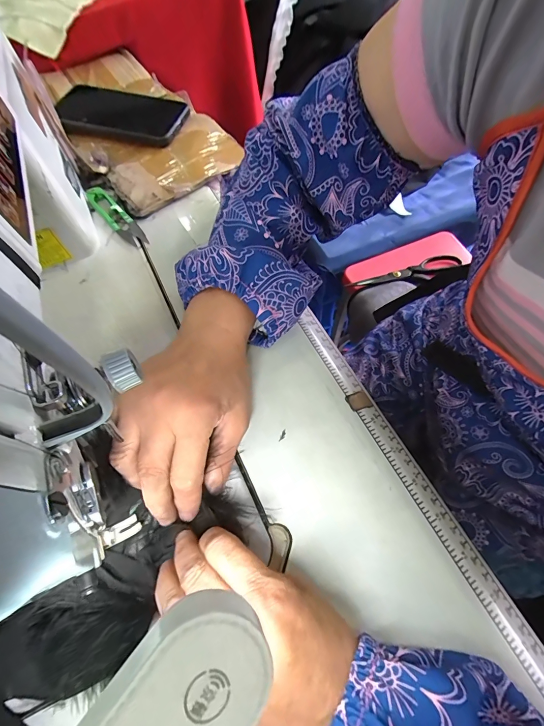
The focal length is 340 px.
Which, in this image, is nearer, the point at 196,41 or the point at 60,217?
the point at 60,217

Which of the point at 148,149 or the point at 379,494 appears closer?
the point at 379,494

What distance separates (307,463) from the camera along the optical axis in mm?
244

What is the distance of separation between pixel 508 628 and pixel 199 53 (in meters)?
0.82

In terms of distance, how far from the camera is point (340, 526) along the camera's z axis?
0.23 meters

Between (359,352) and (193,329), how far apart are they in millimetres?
312

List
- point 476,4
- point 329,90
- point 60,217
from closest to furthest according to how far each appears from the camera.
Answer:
point 476,4 → point 329,90 → point 60,217

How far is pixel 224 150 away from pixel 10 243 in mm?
342

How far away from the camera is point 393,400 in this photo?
0.45 metres

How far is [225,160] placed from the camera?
407mm

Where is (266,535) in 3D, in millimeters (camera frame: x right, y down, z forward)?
(-3, 114, 225)

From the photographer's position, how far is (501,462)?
0.34 metres

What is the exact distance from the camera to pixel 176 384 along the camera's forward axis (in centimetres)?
20.6

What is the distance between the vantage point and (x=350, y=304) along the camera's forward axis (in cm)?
65.9

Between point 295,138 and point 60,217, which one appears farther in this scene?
point 60,217

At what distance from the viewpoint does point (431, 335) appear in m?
0.45

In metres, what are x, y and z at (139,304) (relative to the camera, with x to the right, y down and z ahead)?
(-0.124, -0.054, 0.320)

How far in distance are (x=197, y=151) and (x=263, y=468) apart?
367 millimetres

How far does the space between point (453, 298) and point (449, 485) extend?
234 millimetres

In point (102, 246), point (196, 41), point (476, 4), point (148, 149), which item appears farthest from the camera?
point (196, 41)

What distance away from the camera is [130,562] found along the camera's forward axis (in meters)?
0.21

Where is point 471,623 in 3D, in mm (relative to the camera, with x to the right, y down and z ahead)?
(113, 148, 194)

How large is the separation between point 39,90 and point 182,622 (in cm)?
47.9
